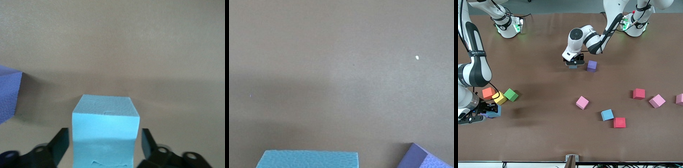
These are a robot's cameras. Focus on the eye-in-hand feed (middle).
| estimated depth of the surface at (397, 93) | 34 centimetres |
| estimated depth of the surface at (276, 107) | 34 centimetres |
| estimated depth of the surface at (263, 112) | 34 centimetres |
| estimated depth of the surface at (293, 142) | 34 centimetres |
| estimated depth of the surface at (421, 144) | 34 centimetres |
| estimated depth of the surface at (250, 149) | 34 centimetres |
